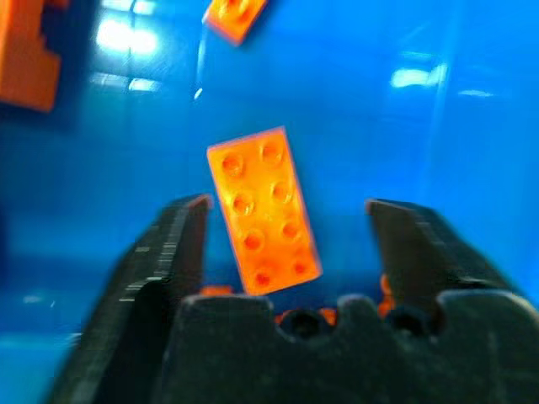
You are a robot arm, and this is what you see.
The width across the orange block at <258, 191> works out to 3.1cm.
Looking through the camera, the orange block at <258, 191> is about 12.8cm away.
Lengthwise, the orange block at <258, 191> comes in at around 6.0cm.
